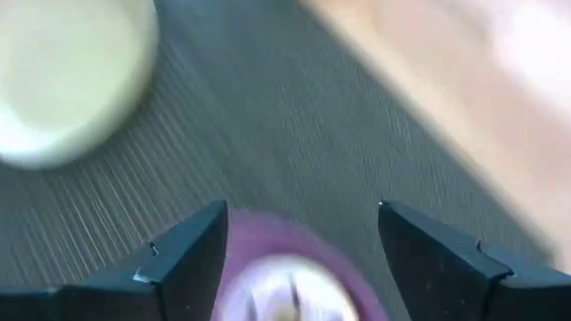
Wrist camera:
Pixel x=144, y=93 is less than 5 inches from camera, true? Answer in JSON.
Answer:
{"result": false}
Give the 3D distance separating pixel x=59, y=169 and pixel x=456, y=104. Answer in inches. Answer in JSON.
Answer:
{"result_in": 12.3}
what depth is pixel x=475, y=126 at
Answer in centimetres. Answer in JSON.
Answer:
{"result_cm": 21.6}
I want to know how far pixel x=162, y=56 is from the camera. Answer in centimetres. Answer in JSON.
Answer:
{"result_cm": 27.8}
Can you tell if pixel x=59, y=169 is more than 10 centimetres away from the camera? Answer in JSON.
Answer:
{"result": true}
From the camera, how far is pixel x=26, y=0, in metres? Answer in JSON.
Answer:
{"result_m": 0.298}
